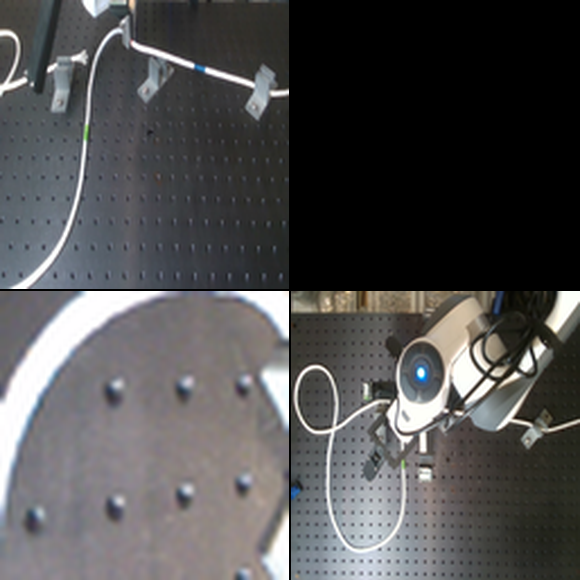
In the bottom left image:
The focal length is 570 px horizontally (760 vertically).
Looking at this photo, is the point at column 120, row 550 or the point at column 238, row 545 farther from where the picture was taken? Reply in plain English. The point at column 238, row 545, it's more distant.
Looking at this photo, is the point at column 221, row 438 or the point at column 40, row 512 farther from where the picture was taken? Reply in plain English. The point at column 221, row 438, it's more distant.
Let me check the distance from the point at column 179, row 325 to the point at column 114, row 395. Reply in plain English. Around 1.1 inches.
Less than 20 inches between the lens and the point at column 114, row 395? Yes
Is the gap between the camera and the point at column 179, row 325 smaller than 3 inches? No
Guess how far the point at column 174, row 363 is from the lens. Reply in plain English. The point at column 174, row 363 sits about 6.8 inches away.
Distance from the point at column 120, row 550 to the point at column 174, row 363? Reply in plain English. That's roughly 1.8 inches.
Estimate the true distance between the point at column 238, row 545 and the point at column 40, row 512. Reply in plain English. About 2.9 inches apart.
